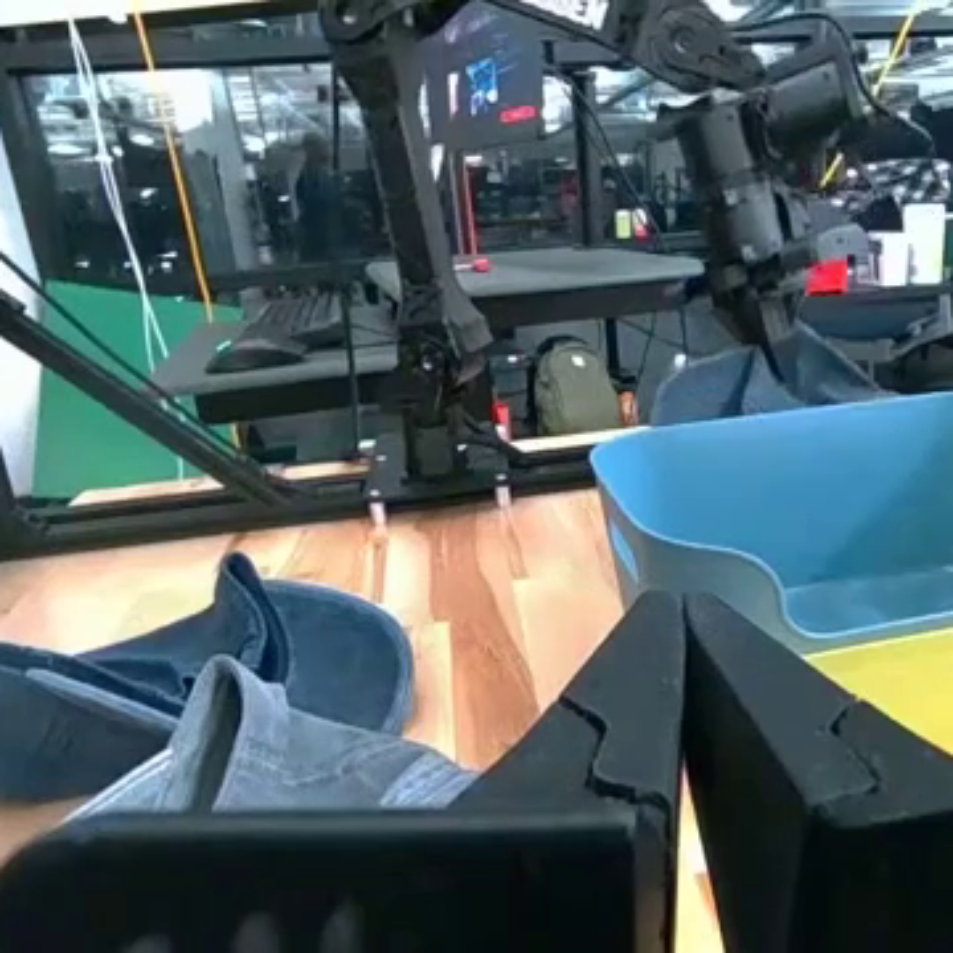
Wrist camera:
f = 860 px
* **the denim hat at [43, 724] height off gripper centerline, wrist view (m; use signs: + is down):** 0.182
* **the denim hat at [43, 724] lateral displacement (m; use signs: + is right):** -0.264
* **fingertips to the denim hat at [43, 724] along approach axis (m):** 0.223
